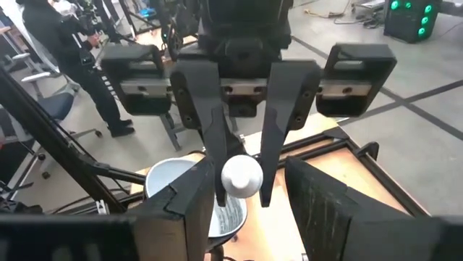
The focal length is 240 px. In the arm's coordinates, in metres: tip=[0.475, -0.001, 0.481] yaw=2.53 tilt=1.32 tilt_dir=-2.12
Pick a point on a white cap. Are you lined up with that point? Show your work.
White cap: at (241, 176)
Going straight down, the gripper lands at: (252, 171)
Gap right in the picture ≈ -0.005 m
Gap up in the picture ≈ -0.003 m
Picture right, in the arm's axes = (cos(yaw), sin(yaw)) = (cos(2.53), sin(2.53)) = (-0.819, 0.574)
Picture up, in the arm's axes = (-sin(yaw), cos(yaw)) = (-0.574, -0.819)
Move = gap right × picture right + gap up × picture up = -0.005 × (-0.819, 0.574) + (-0.003) × (-0.574, -0.819) = (0.006, 0.000) m
New position = tip + move = (0.475, -0.001) + (0.006, 0.000) = (0.481, -0.001) m
Length of the move = √(0.006² + 0.000²) = 0.006 m
Lined up (within 0.02 m)? 0.006 < 0.02, so yes
